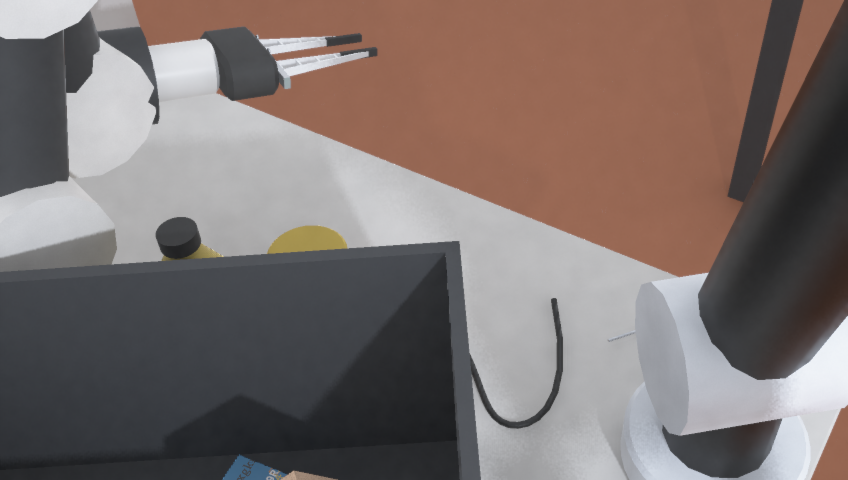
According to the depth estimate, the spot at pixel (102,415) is 721 millimetres from the camera.
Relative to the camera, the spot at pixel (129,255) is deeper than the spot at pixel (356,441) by 179 millimetres.
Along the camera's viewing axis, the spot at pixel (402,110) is 2589 millimetres out.
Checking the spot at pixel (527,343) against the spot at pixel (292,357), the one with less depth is the spot at pixel (292,357).
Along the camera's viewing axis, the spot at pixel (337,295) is 634 millimetres out.
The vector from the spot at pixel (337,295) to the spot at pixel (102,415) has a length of 226 millimetres.
